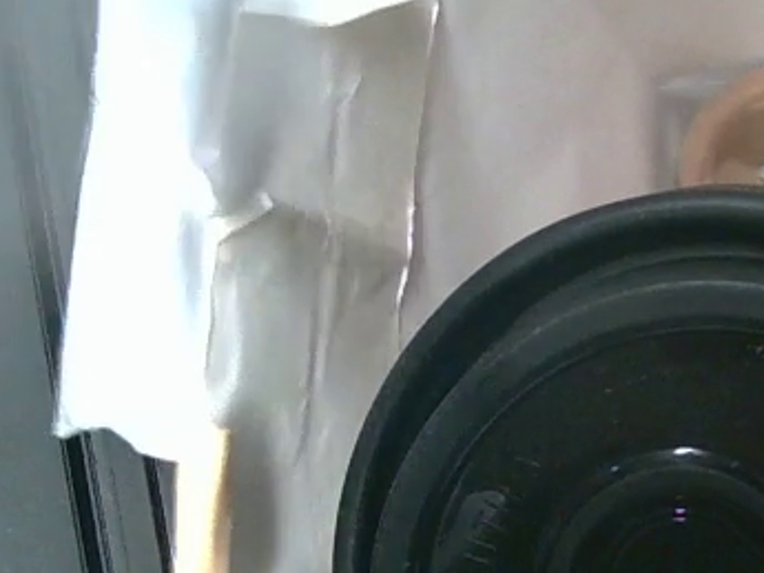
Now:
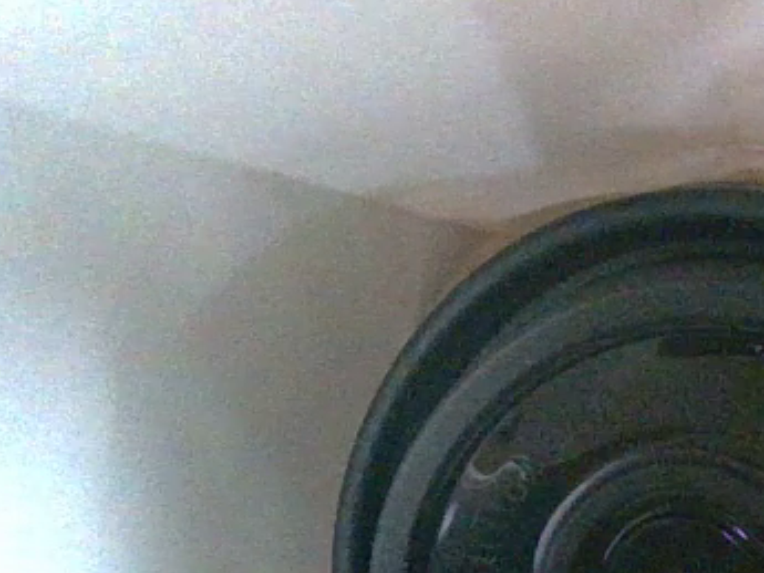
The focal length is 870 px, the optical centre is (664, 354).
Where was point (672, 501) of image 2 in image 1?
moved
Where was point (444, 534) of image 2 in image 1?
moved
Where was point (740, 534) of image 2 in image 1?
moved
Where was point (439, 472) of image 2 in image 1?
moved
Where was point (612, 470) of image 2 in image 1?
moved
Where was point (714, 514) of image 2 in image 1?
moved
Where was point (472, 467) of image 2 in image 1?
moved
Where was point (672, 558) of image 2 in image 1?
moved
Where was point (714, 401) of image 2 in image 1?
moved
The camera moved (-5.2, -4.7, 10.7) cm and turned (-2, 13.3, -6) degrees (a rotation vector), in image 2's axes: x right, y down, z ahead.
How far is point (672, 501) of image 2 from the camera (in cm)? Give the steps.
Match in image 1: it moved, so can't triangulate
Depth by eye ≈ 8.8 cm
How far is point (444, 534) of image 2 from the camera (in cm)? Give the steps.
Match in image 1: it moved, so can't triangulate
Depth by eye ≈ 9.1 cm
